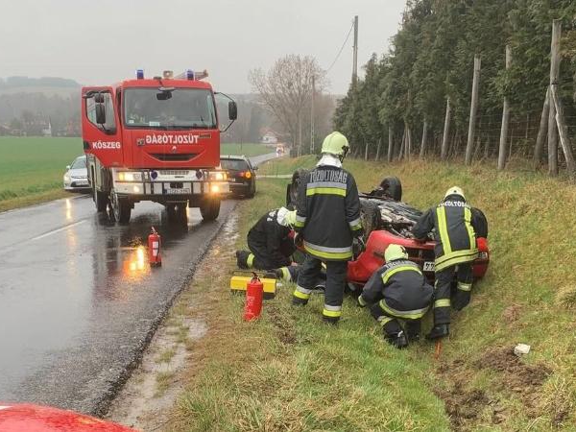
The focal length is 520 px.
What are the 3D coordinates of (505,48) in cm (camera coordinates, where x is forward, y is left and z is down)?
(1245, -512, -395)

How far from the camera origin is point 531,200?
292 inches

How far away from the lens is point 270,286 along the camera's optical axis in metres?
5.75

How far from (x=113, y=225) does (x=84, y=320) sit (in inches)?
274

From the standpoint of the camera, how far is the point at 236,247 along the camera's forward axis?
958 cm

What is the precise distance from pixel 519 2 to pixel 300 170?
20.4 ft

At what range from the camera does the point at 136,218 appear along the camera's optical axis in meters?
13.6

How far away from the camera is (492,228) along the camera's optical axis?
7.33 m

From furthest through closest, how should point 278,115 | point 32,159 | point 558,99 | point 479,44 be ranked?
point 278,115 > point 32,159 > point 479,44 > point 558,99

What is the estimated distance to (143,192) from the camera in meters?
11.4

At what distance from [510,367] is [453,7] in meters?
14.9

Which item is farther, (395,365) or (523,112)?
(523,112)

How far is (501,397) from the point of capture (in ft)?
12.7

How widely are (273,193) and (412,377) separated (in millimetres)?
15938

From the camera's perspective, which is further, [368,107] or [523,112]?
[368,107]

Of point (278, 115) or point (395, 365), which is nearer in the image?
point (395, 365)

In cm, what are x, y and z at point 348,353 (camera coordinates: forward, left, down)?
(428, -49, 112)

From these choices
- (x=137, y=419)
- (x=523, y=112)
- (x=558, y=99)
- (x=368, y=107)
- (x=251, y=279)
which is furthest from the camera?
(x=368, y=107)

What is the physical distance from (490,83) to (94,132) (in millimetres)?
9591

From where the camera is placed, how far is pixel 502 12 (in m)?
13.4

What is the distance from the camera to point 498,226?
7.35m

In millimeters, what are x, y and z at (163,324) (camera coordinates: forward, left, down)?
(5394, 1288, 1127)

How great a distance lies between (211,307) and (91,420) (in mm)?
3895
